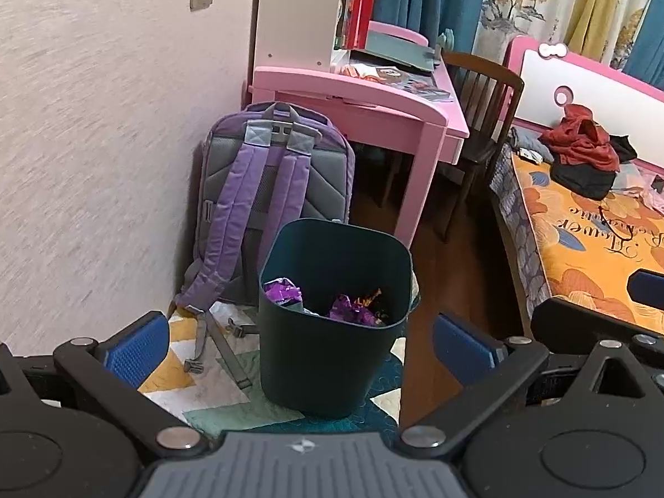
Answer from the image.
Question: Looking at the picture, what's the actual width of the trash bin at <320, 365>?
1) 0.44 m
2) 0.20 m
Answer: 2

Question: Check which of the trash bin at <320, 365> and the backpack at <279, 164> is farther from the camera.
1) the trash bin
2) the backpack
Answer: 2

